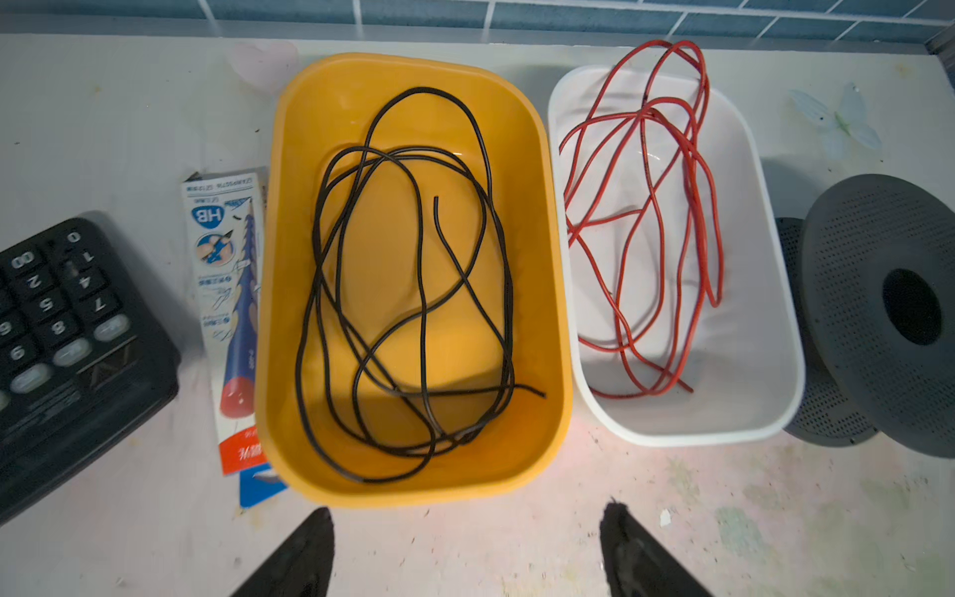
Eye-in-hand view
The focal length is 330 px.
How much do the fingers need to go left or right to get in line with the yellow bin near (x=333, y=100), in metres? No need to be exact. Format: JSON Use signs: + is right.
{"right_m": -0.09}
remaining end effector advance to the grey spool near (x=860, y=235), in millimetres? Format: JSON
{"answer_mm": 189}
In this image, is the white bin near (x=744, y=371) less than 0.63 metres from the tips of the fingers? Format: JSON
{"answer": true}
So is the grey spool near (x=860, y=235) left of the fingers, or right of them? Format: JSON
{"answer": "right"}
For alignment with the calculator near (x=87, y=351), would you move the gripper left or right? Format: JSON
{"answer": "left"}
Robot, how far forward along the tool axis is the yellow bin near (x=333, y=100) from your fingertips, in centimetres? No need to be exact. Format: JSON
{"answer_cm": 21}
